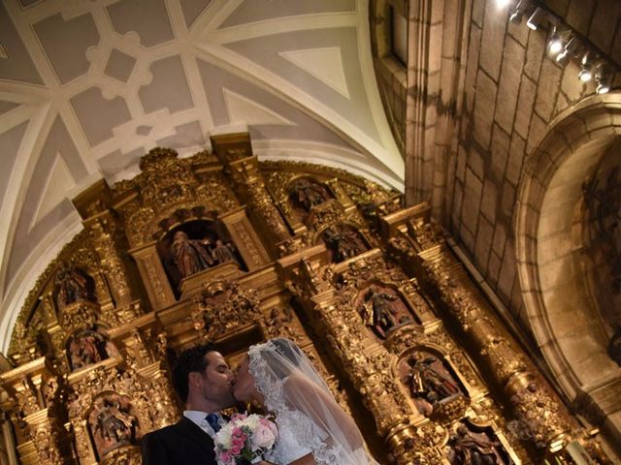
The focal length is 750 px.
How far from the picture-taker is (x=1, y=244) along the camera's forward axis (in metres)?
10.5

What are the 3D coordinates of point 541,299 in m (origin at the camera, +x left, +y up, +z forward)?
(-2.43, -0.71, 7.87)

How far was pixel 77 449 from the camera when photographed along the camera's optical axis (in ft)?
27.9

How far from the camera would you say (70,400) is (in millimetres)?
8945

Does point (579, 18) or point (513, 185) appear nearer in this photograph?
point (579, 18)

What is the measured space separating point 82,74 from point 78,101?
42 centimetres

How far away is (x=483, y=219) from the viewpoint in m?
8.69

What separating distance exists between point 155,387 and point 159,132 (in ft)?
15.0

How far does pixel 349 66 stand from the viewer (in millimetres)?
11055

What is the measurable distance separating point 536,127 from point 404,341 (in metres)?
3.01

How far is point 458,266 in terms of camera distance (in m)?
9.20

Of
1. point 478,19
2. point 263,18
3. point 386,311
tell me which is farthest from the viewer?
point 263,18

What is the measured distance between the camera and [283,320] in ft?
30.7

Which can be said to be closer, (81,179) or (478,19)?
(478,19)

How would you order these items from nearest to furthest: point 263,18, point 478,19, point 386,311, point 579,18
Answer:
point 579,18
point 478,19
point 386,311
point 263,18

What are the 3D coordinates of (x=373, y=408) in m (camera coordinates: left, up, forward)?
(-0.67, -1.88, 7.97)

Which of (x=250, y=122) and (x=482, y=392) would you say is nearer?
(x=482, y=392)

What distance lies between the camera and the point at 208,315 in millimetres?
9211

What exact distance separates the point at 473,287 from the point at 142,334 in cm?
405

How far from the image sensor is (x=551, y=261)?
7.79 m

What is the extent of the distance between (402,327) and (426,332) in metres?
0.32

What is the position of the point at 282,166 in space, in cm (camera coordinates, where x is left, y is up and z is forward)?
(44, 105, 1179)

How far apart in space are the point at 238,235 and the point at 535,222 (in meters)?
4.47
